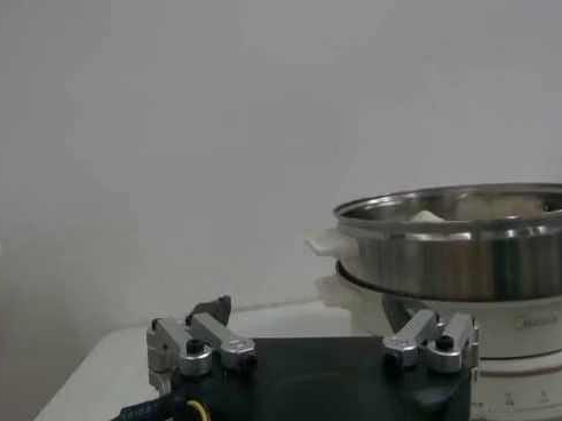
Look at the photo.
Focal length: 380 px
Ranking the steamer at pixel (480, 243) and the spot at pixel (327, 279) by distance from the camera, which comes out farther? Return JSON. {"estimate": "spot at pixel (327, 279)"}
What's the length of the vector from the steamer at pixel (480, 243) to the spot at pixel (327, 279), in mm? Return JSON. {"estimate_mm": 200}
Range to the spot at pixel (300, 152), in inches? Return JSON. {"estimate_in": 29.1}
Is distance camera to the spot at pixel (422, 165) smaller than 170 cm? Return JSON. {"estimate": true}
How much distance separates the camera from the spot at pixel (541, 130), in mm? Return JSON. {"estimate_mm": 777}
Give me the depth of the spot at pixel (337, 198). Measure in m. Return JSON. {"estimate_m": 0.760}
